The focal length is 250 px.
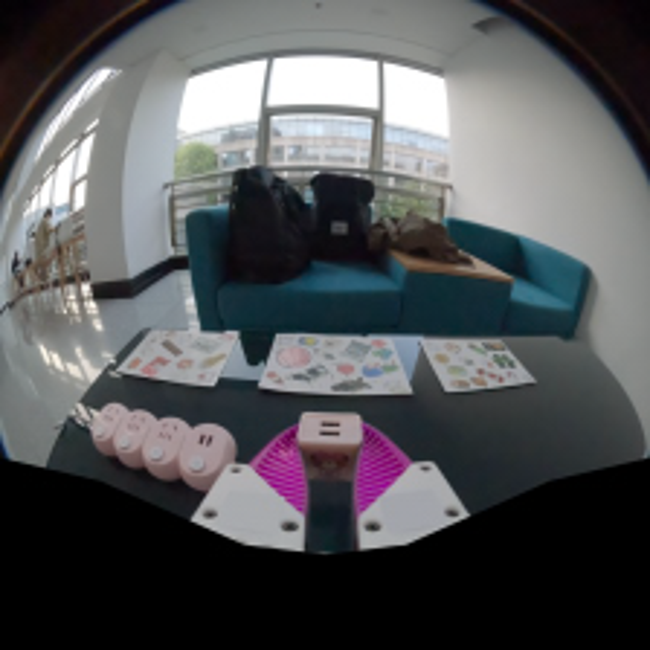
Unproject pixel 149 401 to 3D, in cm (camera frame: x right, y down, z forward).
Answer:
(-24.9, 11.0, 28.1)

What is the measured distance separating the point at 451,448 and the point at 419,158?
2980mm

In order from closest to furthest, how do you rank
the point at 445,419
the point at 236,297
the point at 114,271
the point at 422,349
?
1. the point at 445,419
2. the point at 422,349
3. the point at 236,297
4. the point at 114,271

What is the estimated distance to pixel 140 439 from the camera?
0.191 meters

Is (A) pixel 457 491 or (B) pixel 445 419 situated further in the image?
(B) pixel 445 419

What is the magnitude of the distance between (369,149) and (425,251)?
2.228m

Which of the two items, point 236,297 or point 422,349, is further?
point 236,297

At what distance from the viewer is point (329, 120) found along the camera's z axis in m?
2.136

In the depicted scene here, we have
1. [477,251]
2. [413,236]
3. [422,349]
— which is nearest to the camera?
[422,349]

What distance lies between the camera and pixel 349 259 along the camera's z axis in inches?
43.85

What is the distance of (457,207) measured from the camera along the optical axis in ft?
7.256

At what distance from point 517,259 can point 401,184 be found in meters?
1.620

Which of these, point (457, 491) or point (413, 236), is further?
point (413, 236)

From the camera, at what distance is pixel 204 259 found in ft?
2.349

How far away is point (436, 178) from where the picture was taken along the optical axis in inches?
92.27

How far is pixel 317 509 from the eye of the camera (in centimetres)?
18.7

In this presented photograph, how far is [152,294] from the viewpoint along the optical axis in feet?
6.366

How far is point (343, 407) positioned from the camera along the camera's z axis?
30.9 cm

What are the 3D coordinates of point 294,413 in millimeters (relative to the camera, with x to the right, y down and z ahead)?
(-38, 109, 297)

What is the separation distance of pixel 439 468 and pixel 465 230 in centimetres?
145.5

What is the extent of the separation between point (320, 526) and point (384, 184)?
9.387ft

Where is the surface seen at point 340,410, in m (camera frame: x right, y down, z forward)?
(0.019, 0.108, 0.304)

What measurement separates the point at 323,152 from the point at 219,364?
9.064 feet
